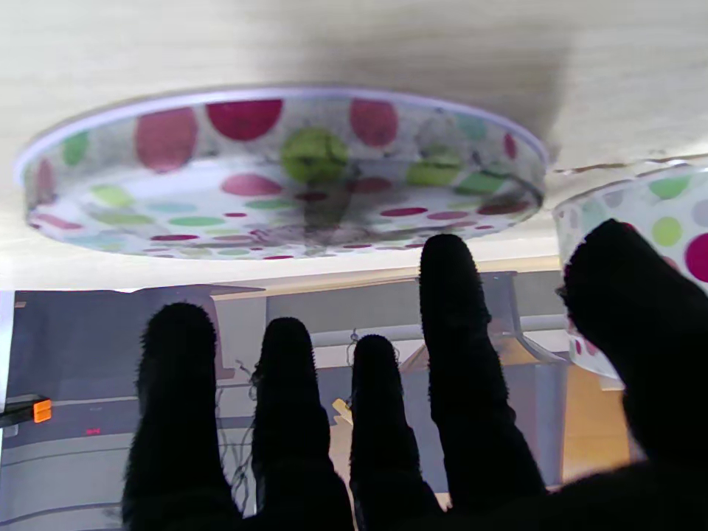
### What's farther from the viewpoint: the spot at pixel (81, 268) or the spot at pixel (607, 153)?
The spot at pixel (81, 268)

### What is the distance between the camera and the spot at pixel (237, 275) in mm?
538mm

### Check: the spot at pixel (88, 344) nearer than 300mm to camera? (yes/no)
No

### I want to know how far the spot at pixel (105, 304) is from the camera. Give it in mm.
561mm

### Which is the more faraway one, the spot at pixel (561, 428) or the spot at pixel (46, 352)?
The spot at pixel (46, 352)

